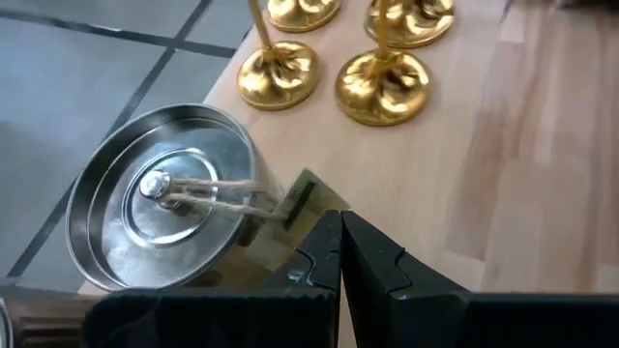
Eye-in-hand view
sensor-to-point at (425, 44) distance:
9 in
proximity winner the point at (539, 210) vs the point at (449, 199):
the point at (449, 199)
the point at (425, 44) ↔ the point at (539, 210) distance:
8 in
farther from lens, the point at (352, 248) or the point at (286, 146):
the point at (286, 146)
